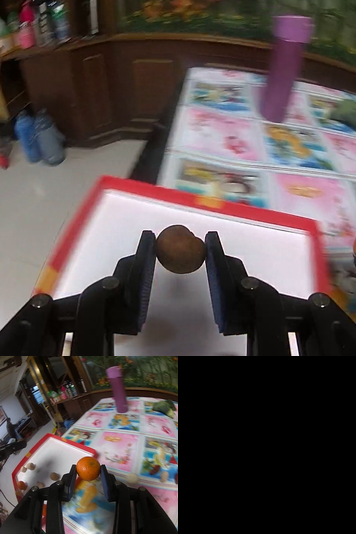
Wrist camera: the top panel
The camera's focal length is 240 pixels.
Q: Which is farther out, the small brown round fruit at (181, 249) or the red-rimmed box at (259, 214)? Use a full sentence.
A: As for the small brown round fruit at (181, 249) and the red-rimmed box at (259, 214), the farther away is the red-rimmed box.
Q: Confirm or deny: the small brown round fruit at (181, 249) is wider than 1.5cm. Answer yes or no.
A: yes
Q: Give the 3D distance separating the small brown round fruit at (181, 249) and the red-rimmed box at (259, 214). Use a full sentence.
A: The small brown round fruit at (181, 249) and the red-rimmed box at (259, 214) sit about 16.3cm from each other.
